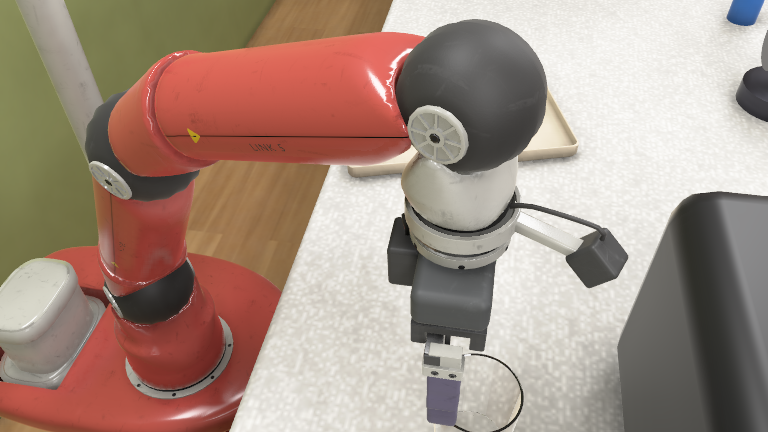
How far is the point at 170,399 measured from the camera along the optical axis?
952mm

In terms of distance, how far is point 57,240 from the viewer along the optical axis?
155.4 centimetres

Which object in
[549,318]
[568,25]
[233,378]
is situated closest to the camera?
[549,318]

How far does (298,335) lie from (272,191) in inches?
53.25

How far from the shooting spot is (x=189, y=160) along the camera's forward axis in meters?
0.48

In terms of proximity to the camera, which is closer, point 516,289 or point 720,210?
point 720,210

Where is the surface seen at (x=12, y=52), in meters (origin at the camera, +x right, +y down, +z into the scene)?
(-0.780, -0.343, 1.338)

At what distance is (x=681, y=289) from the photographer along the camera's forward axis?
431mm

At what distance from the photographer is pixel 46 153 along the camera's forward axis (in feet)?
4.85

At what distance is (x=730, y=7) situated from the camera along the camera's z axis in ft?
3.52

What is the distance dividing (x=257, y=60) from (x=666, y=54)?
82.6 cm

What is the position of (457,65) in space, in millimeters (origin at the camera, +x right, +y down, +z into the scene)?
(34, -69, 294)

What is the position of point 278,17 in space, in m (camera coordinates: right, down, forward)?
(-0.455, -0.855, 2.746)

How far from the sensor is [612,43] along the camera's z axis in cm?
103.2

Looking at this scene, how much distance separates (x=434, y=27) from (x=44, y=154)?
0.97 meters

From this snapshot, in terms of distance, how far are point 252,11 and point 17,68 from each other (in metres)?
1.37

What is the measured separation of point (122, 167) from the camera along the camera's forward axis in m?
0.52

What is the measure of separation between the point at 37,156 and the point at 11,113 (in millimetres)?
126

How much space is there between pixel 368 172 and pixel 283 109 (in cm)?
44.0

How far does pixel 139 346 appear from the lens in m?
0.89

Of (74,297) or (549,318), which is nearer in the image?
(549,318)

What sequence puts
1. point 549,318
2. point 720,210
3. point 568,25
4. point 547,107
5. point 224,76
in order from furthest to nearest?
point 568,25 → point 547,107 → point 549,318 → point 720,210 → point 224,76

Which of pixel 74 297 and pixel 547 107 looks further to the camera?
pixel 74 297
